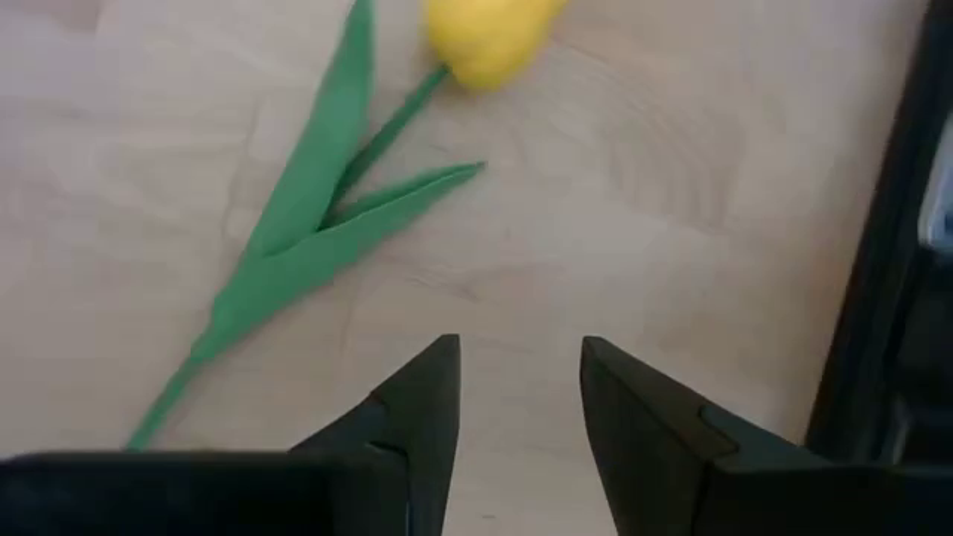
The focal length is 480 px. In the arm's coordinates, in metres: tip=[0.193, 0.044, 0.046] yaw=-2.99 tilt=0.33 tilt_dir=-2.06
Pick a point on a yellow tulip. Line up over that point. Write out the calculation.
Yellow tulip: pixel (487, 34)
Where the gripper would land: (474, 307)
Error right in the image ≈ -0.003 m
Error up in the image ≈ 0.081 m
Image right, in the arm's axes = (cos(yaw), sin(yaw)) = (cos(-2.99), sin(-2.99)) = (-0.989, -0.151)
Image up, in the arm's axes = (-sin(yaw), cos(yaw)) = (0.151, -0.989)
Move = error right * image right + error up * image up = -0.003 * (-0.989, -0.151) + 0.081 * (0.151, -0.989) = (0.015, -0.080) m
Target = tip + move = (0.193, 0.044) + (0.015, -0.080) = (0.208, -0.036) m
Distance to move = sqrt(0.015^2 + (-0.080)^2) = 0.081 m
Already lined up (within 0.02 m)? 0.081 >= 0.02, so no
